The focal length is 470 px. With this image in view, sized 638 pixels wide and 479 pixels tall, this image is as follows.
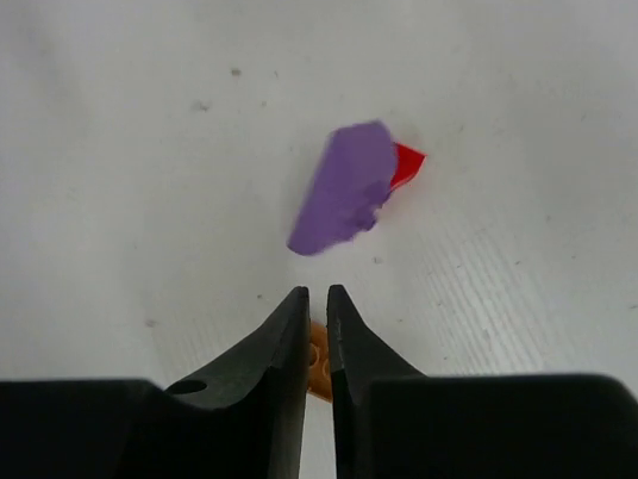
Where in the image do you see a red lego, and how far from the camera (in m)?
(407,163), 0.232 m

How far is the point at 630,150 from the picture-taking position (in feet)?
0.77

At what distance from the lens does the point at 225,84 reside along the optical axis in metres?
0.26

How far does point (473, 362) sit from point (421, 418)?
0.22 metres

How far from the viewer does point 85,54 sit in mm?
273

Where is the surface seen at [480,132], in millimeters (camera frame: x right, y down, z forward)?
(85, -56, 243)

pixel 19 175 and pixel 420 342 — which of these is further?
pixel 19 175

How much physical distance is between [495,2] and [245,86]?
0.471ft

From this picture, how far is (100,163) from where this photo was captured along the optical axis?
0.871 ft

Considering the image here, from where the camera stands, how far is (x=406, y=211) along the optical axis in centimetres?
24.4

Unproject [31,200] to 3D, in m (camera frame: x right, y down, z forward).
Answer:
(-0.162, -0.022, 0.268)

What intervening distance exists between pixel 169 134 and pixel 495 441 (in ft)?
0.85

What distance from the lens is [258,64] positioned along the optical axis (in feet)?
0.85

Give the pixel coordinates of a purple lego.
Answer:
(343, 188)

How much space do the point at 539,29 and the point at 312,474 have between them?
0.26 m

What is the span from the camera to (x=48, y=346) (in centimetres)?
25.9

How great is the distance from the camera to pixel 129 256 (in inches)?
10.17

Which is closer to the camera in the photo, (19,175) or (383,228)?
(383,228)
